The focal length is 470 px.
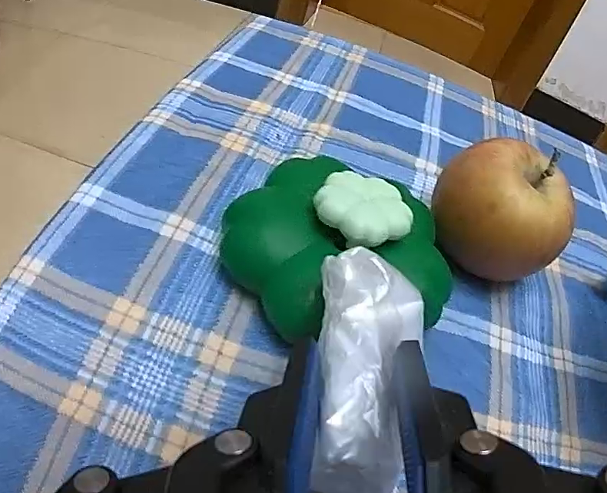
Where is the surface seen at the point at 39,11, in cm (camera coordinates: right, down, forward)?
(-96.4, -80.8, 133.2)

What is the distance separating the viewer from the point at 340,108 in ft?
0.957

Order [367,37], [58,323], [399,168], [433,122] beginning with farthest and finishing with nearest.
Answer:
[367,37] → [433,122] → [399,168] → [58,323]

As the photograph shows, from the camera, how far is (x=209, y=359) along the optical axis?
0.163 metres

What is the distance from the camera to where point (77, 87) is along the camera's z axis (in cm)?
111.8

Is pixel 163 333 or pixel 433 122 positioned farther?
pixel 433 122

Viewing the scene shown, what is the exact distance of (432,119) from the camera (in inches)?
12.26

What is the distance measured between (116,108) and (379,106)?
0.987 m

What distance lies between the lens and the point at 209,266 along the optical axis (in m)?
0.189

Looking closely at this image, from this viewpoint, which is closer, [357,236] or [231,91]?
[357,236]

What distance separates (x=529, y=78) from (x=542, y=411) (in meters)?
1.661

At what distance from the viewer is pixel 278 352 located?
6.76 inches

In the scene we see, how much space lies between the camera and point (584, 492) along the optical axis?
0.063 metres

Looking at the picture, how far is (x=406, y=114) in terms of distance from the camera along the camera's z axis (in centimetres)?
30.7

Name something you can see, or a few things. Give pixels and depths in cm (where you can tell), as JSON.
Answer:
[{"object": "plaid desk", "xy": [138, 339], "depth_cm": 16.0}, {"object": "crumpled clear plastic bag", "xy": [361, 378]}, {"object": "green clover toy", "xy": [292, 255], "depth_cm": 17.0}]

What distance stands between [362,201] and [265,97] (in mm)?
136

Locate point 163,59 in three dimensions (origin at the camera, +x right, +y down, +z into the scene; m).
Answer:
(-0.427, -0.544, 1.278)

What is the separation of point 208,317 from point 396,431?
8.6 centimetres
